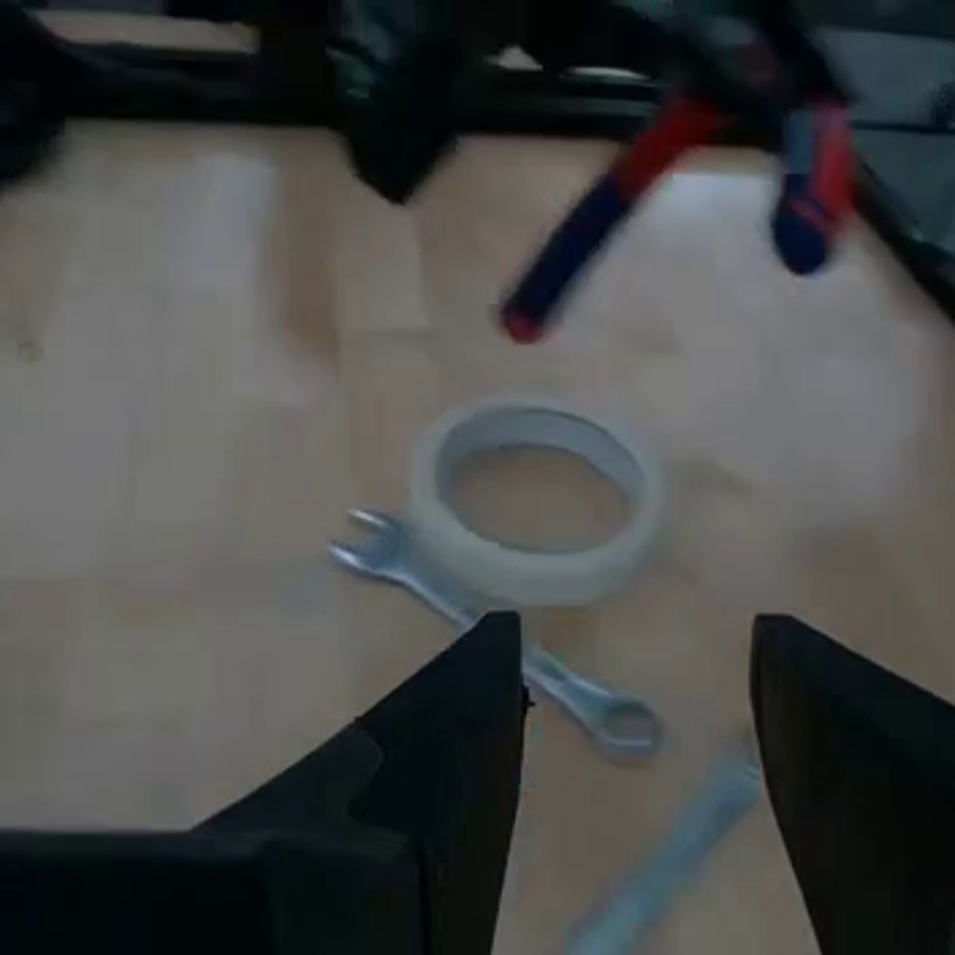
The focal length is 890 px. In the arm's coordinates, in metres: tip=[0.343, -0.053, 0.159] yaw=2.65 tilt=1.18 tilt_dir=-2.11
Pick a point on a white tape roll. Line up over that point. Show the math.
White tape roll: pixel (541, 495)
Where the gripper would land: below the picture
Offset right in the picture ≈ 0.003 m
Offset up in the picture ≈ 0.198 m
Picture right, in the arm's axes = (cos(yaw), sin(yaw)) = (cos(2.65), sin(2.65)) = (-0.882, 0.472)
Picture up, in the arm's axes = (-sin(yaw), cos(yaw)) = (-0.472, -0.882)
Move = offset right × picture right + offset up × picture up = 0.003 × (-0.882, 0.472) + 0.198 × (-0.472, -0.882) = (-0.096, -0.173) m
Target = tip + move = (0.343, -0.053) + (-0.096, -0.173) = (0.247, -0.226) m
Distance to move = √((-0.096)² + (-0.173)²) = 0.198 m
Already lined up (within 0.02 m)? 0.198 ≥ 0.02, so no
